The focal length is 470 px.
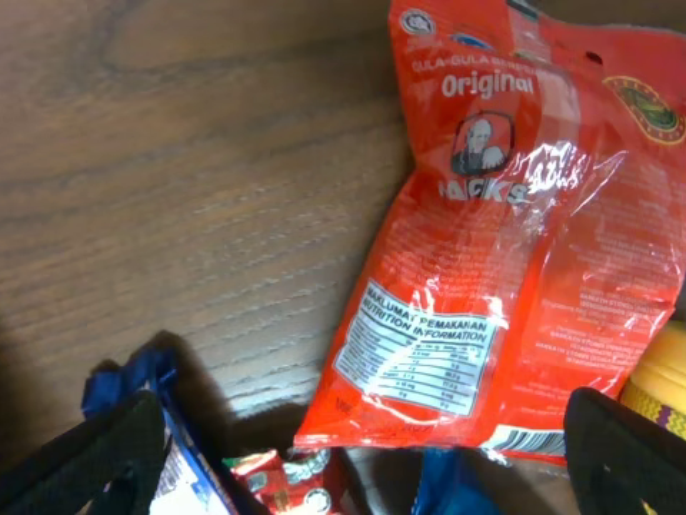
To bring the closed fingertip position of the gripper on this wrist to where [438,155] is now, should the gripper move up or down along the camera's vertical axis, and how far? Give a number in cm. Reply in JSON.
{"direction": "up", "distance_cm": 6.2}

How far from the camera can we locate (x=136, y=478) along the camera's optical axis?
8.6cm

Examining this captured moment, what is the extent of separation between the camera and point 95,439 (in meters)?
0.074

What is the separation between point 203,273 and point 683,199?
0.158 meters

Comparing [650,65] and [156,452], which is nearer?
[156,452]

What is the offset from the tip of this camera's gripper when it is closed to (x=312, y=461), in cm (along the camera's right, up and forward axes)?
(-1.4, -3.9, 7.2)

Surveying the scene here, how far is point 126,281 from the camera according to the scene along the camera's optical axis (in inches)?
6.92

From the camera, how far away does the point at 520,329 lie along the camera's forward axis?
0.128 meters

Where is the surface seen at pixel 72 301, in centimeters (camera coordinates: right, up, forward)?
(-10.2, -1.6, 17.8)

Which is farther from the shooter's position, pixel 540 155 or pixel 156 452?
pixel 540 155

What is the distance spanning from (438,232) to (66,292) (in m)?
0.142

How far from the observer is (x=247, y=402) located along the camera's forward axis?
7.07 inches

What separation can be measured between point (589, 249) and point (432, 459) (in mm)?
95

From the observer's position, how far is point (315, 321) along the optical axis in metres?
0.174

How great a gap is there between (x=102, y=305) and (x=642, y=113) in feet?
0.634

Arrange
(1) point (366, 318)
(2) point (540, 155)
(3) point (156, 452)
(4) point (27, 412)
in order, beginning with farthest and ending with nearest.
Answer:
1. (4) point (27, 412)
2. (1) point (366, 318)
3. (2) point (540, 155)
4. (3) point (156, 452)

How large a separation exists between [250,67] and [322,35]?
27mm

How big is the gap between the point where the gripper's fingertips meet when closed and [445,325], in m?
0.045

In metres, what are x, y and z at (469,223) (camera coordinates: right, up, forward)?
(0.033, 0.009, 0.121)

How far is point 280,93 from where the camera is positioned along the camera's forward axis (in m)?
0.163

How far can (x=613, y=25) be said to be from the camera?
0.154 metres

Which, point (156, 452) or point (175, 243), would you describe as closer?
point (156, 452)

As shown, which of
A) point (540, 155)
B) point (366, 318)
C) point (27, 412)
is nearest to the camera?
point (540, 155)

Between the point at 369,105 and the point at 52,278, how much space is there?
5.29 inches

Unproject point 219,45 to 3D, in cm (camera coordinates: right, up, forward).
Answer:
(-4.3, 7.4, 16.2)

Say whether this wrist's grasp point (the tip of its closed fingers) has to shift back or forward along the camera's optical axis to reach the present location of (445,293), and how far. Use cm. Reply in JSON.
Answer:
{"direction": "forward", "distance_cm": 3.1}

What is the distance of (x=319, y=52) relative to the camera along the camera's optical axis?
0.161 metres
